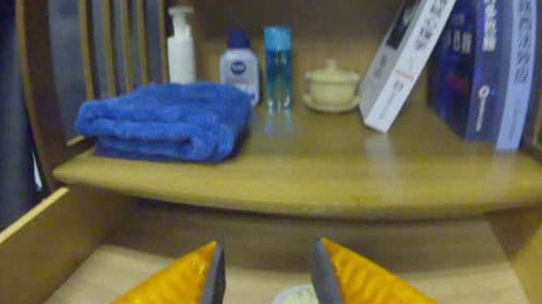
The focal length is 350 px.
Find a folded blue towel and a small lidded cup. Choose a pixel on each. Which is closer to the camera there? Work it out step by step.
Folded blue towel: at (169, 120), depth ≈ 33.8 cm
Small lidded cup: at (333, 85), depth ≈ 48.0 cm
Comparison: 33.8 < 48.0
Answer: folded blue towel
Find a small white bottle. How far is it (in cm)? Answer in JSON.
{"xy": [239, 66], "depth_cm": 53.4}
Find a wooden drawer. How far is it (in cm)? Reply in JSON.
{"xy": [35, 253], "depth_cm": 26.3}
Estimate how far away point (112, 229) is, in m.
0.40
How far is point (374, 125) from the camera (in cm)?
42.9
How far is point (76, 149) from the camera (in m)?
0.36
